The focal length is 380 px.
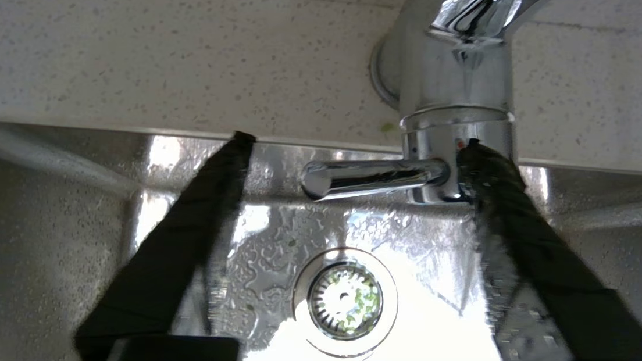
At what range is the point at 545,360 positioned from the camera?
7.3 centimetres

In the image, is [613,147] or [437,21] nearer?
[437,21]

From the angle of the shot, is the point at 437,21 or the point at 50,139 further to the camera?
the point at 50,139

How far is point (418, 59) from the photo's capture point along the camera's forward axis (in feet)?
0.494

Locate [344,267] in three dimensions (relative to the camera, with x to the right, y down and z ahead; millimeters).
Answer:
(27, 93, 401)

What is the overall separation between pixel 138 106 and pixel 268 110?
7.2 cm

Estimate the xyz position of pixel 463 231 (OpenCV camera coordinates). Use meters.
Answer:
(0.152, 0.055, 0.399)

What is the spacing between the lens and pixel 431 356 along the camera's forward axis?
0.389 meters

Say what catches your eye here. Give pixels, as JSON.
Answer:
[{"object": "tap lever", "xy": [371, 178]}]

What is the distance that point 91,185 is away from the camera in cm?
31.8

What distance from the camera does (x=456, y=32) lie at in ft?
0.464

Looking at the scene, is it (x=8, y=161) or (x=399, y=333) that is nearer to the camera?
(x=8, y=161)

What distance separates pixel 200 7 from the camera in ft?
0.695

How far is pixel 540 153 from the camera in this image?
0.693 ft

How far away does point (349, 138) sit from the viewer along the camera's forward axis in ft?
0.679

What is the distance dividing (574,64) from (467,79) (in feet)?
0.385

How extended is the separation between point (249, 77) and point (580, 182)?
224 millimetres

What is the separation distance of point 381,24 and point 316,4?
0.125ft
